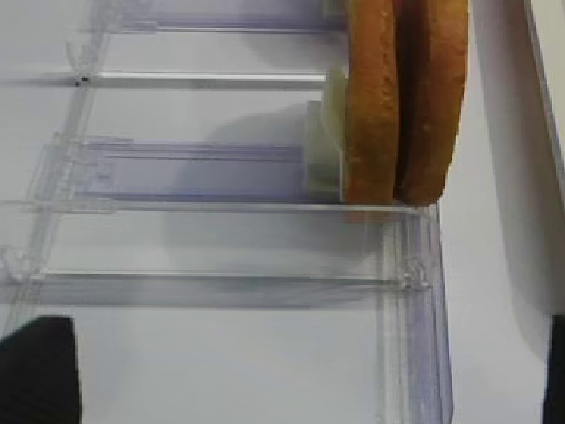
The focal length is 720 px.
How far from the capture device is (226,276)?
0.316 meters

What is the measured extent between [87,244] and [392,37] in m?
0.165

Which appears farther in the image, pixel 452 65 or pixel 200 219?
pixel 200 219

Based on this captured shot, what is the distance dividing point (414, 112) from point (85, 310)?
0.531ft

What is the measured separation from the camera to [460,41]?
247 millimetres

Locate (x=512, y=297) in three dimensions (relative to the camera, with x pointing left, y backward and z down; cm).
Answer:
(-9.8, -30.3, 3.6)

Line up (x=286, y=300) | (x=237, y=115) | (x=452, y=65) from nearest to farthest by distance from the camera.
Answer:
(x=452, y=65) < (x=286, y=300) < (x=237, y=115)

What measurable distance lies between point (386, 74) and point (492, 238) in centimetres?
10.7

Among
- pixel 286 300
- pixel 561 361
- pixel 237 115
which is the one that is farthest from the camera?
pixel 237 115

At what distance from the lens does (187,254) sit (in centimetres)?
32.3

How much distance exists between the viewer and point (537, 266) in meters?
0.311

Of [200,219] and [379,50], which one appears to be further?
[200,219]

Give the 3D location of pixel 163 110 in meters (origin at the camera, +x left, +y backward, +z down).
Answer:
(0.061, -0.370, -0.052)

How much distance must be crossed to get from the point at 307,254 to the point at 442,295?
6.1 cm

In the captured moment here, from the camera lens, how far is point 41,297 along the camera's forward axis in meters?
0.316

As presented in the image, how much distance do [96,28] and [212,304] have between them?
0.187 m

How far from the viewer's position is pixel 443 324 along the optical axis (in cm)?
29.8

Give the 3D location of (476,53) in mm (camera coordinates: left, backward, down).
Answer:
(-104, -382, -85)

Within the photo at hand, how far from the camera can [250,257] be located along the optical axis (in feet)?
1.052

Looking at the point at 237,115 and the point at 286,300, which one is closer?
the point at 286,300

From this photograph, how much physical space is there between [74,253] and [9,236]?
3.2cm

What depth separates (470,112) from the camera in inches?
14.19

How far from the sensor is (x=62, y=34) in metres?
0.405
